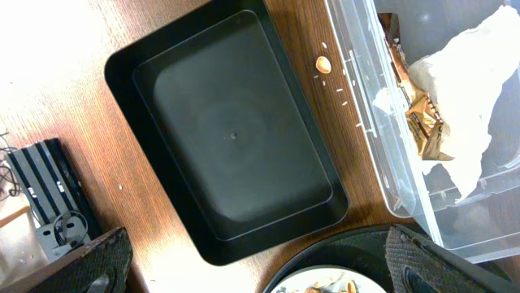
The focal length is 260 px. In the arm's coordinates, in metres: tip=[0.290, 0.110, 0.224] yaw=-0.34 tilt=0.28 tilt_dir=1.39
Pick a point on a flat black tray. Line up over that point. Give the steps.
Flat black tray: at (236, 138)
Going straight down, the gripper lands at: (268, 141)
Error right in the image: about -0.040 m
Error up in the image: about 0.003 m
Image right, in the arm's axes = (cos(yaw), sin(yaw)) = (cos(-0.34), sin(-0.34)) = (0.943, -0.333)
Image up, in the arm's axes = (-sin(yaw), cos(yaw)) = (0.333, 0.943)
Move = error right * image right + error up * image up = -0.040 * (0.943, -0.333) + 0.003 * (0.333, 0.943) = (-0.037, 0.016) m
New position = tip + move = (0.290, 0.110) + (-0.037, 0.016) = (0.253, 0.126) m
Distance to move = sqrt((-0.037)^2 + 0.016^2) = 0.040 m
Lined up to begin with (within 0.02 m)? 0.040 >= 0.02, so no
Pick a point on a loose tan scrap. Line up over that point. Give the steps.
Loose tan scrap: at (324, 63)
Going straight down, the gripper lands at: (268, 141)
Error right in the image: about 0.063 m
Error up in the image: about 0.091 m
Image right, in the arm's axes = (cos(yaw), sin(yaw)) = (cos(-0.34), sin(-0.34)) = (0.943, -0.333)
Image up, in the arm's axes = (-sin(yaw), cos(yaw)) = (0.333, 0.943)
Move = error right * image right + error up * image up = 0.063 * (0.943, -0.333) + 0.091 * (0.333, 0.943) = (0.090, 0.065) m
New position = tip + move = (0.290, 0.110) + (0.090, 0.065) = (0.380, 0.175) m
Distance to move = sqrt(0.090^2 + 0.065^2) = 0.111 m
Lined up to begin with (within 0.02 m)? 0.111 >= 0.02, so no
